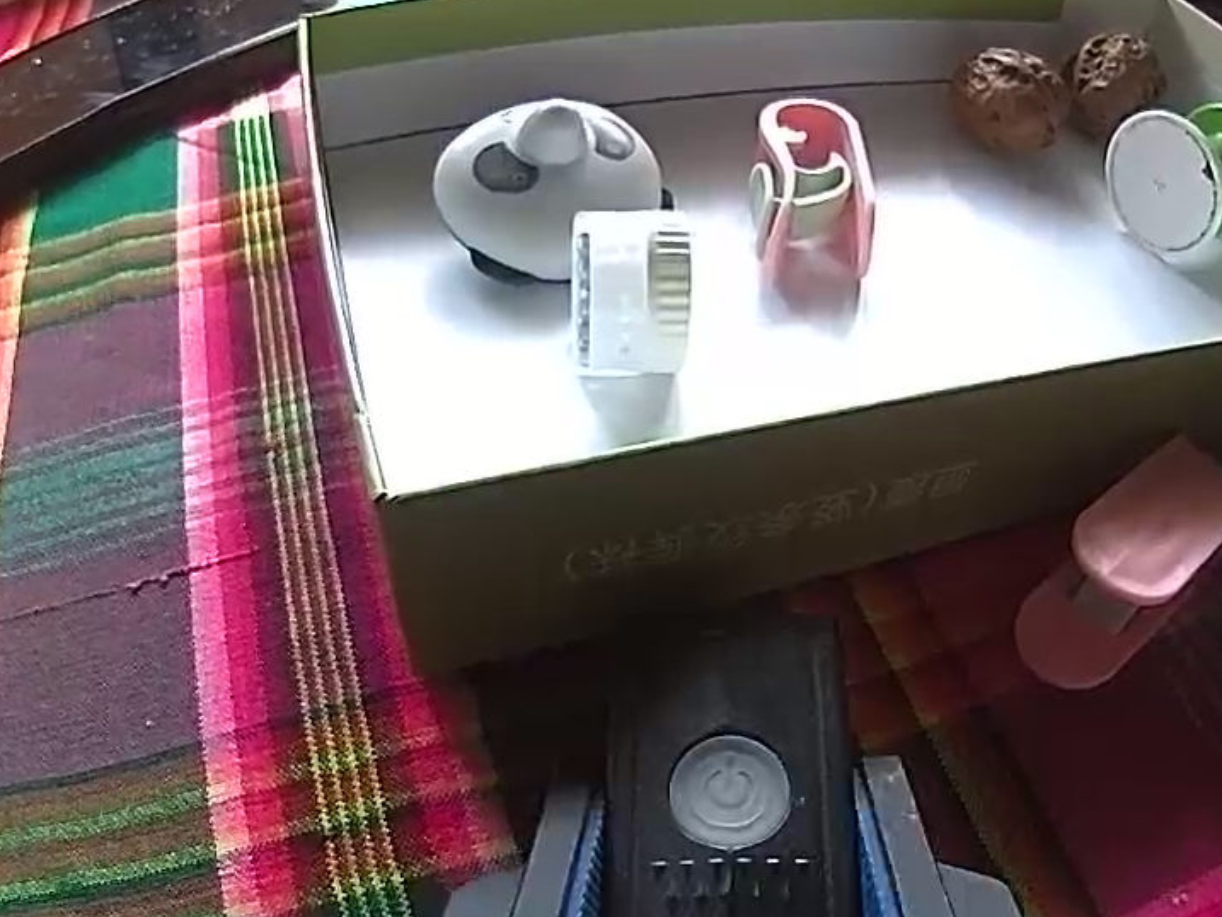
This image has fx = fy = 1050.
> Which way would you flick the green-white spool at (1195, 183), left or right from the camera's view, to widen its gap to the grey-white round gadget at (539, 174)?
right
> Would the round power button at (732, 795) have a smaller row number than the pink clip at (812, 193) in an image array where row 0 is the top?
no
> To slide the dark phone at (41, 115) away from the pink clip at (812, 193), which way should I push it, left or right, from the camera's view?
left
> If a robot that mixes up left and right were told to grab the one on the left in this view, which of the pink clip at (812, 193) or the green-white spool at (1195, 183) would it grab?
the green-white spool
